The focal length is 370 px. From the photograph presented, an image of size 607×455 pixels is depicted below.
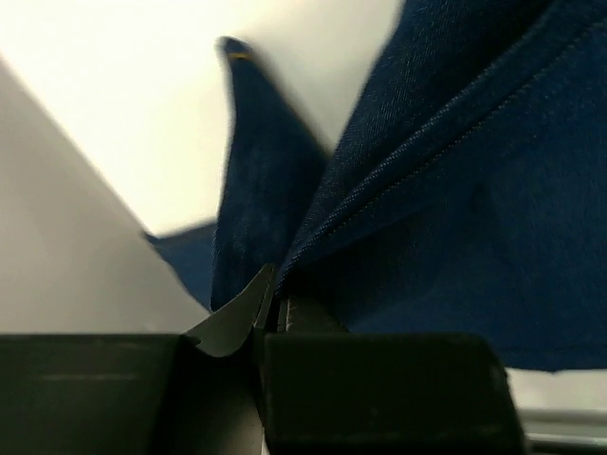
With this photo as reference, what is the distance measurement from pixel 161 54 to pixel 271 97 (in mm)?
65

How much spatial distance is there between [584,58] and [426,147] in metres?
0.054

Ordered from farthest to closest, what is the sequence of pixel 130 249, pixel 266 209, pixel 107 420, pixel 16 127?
pixel 130 249 → pixel 16 127 → pixel 266 209 → pixel 107 420

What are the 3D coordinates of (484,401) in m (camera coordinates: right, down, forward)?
(0.016, 0.014, 0.031)

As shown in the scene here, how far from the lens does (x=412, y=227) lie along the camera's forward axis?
174 mm

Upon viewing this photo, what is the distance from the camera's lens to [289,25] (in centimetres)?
16.6

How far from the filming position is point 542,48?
0.118 meters

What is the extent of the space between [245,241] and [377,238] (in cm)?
7.7

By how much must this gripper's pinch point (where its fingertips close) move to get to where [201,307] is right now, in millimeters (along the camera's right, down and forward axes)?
(-93, 63, 237)

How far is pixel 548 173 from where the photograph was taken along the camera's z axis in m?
0.159

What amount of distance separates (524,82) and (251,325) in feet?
0.390

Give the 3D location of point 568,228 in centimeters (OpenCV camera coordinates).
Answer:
(12.9, -0.1, 17.5)

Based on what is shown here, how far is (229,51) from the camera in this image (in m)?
0.177

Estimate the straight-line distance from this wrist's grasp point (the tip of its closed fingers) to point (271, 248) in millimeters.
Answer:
58

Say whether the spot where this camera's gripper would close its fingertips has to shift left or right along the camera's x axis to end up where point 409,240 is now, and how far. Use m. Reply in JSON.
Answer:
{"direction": "right", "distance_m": 0.060}

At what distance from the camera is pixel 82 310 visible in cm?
30.4

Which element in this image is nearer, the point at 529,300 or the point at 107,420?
the point at 107,420

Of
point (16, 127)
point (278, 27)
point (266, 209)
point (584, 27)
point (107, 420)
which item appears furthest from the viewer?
point (16, 127)

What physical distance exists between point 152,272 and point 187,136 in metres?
0.171

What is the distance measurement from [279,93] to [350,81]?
0.120 ft

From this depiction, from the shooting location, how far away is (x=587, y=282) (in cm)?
18.9

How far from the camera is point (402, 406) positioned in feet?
0.099

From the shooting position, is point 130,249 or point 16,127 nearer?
point 16,127

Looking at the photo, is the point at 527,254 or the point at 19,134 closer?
the point at 527,254

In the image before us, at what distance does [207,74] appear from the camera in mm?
195

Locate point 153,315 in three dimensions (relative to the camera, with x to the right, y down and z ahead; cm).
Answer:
(-13.6, 8.0, 35.4)

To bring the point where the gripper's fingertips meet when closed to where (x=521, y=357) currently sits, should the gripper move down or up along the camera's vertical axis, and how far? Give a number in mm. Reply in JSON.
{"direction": "down", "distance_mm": 65}
